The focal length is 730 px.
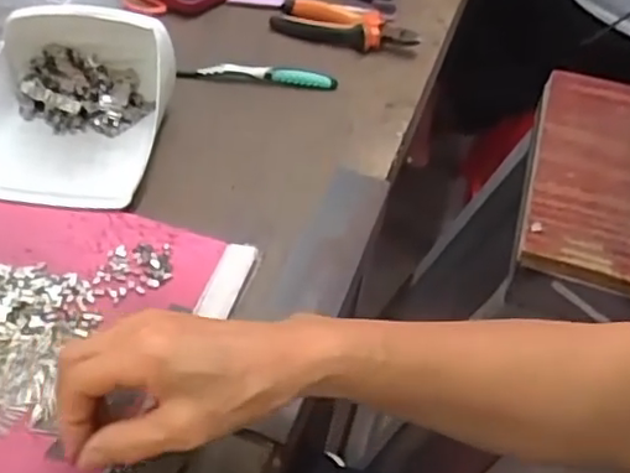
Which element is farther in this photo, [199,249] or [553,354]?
[199,249]

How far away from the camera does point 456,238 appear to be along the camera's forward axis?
0.993 m

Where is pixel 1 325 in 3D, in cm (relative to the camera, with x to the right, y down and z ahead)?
(-19.8, 5.6, 44.5)

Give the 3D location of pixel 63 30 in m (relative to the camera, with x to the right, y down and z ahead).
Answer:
(-0.221, -0.181, 0.613)

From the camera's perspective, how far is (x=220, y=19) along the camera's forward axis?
2.495ft

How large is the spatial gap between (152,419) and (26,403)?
0.107 metres

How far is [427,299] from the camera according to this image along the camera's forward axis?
106.7 centimetres

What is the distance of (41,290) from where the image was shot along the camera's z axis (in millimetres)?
464

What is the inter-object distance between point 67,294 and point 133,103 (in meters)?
0.218

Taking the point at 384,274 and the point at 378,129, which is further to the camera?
the point at 384,274

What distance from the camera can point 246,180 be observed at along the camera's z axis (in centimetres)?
58.4

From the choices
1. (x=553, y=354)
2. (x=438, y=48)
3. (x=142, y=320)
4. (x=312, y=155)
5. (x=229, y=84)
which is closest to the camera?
(x=142, y=320)

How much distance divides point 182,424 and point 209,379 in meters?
0.025

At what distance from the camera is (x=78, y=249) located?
50.2cm

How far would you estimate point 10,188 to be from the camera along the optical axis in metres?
0.533

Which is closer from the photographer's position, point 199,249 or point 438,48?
point 199,249

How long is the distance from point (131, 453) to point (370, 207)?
27.8 centimetres

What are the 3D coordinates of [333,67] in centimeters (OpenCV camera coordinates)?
(1.7, -16.9, 72.5)

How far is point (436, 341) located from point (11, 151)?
366 millimetres

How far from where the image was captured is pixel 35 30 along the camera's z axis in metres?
0.610

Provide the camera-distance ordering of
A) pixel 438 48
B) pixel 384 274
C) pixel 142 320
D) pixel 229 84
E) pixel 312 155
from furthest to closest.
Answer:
1. pixel 384 274
2. pixel 438 48
3. pixel 229 84
4. pixel 312 155
5. pixel 142 320

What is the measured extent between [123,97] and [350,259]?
0.828 ft

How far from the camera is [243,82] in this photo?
68.1 centimetres
